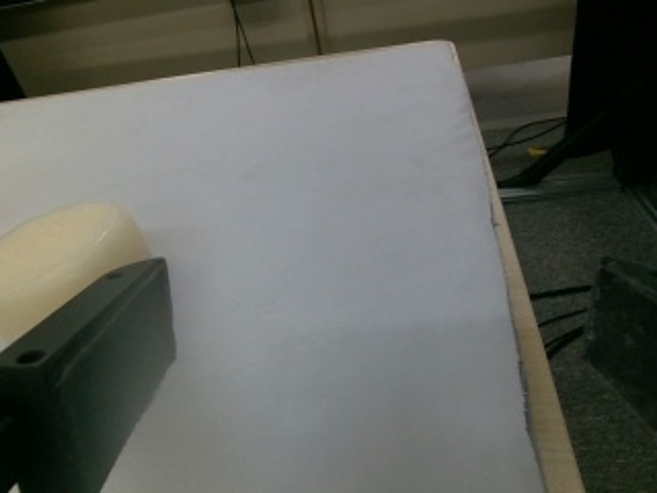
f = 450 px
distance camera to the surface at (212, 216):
9.6 inches
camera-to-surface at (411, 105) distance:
12.3 inches
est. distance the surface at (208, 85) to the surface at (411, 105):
8.8 inches
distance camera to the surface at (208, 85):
17.2 inches
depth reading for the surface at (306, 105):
13.6 inches
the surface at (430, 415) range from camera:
5.4 inches
